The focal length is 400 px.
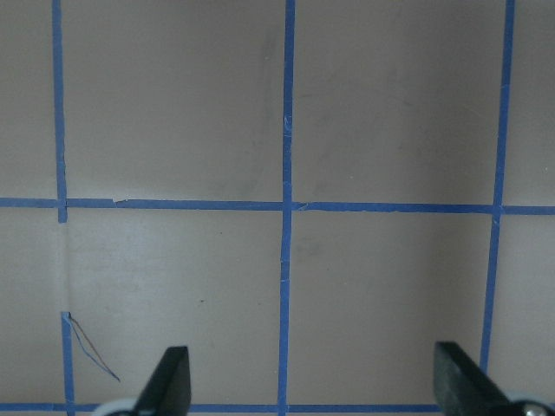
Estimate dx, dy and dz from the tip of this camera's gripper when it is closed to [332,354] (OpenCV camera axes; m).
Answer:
(0.050, 0.114, 0.311)

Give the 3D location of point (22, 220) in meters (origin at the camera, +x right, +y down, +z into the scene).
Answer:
(-0.283, 0.014, 0.442)

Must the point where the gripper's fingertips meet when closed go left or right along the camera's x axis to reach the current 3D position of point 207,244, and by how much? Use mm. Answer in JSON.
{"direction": "left", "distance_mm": 92}

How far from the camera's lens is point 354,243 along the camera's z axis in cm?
45.7

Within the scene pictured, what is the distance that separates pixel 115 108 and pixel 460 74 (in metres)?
0.375

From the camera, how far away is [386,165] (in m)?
0.448

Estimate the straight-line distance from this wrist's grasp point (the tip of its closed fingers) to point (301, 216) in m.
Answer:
0.296

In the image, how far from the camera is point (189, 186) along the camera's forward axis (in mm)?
444

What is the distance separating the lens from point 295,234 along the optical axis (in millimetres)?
454

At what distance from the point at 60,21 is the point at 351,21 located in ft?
1.005

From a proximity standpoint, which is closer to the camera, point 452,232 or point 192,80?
point 192,80

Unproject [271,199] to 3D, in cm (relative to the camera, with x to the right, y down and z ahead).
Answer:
(-0.8, -0.9, 44.8)

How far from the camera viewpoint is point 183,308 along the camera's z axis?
18.08 inches

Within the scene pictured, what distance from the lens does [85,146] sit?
0.435 metres

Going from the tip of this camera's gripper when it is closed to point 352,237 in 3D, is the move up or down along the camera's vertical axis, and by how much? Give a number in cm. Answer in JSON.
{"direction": "up", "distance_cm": 2.5}

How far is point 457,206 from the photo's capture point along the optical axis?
1.496 feet

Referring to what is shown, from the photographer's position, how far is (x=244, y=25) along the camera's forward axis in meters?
0.426

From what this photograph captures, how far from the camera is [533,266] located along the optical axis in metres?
0.467

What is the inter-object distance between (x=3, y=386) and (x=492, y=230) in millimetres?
591

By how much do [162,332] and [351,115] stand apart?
32.4 cm

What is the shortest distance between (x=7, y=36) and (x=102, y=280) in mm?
278

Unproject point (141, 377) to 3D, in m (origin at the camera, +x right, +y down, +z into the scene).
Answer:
(-0.159, 0.196, 0.467)

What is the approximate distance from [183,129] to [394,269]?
283 mm
